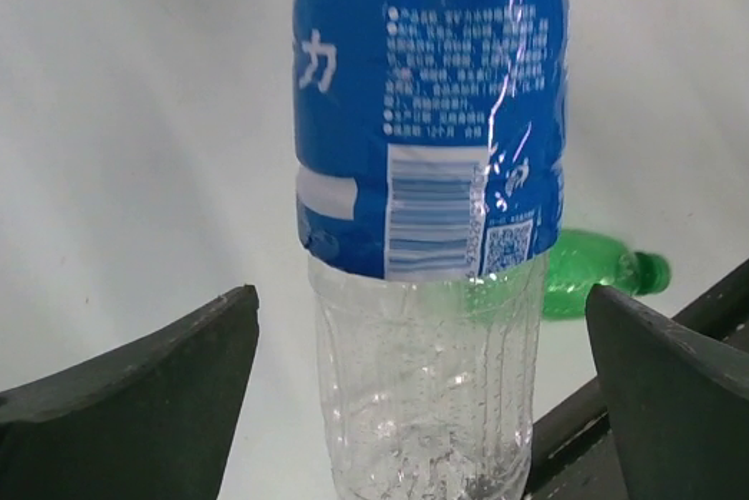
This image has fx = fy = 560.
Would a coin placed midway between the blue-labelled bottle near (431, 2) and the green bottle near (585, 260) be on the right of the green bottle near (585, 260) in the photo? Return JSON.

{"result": "no"}

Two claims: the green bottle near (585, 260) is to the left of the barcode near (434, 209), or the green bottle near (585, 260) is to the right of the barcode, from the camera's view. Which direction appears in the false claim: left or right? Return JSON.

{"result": "left"}

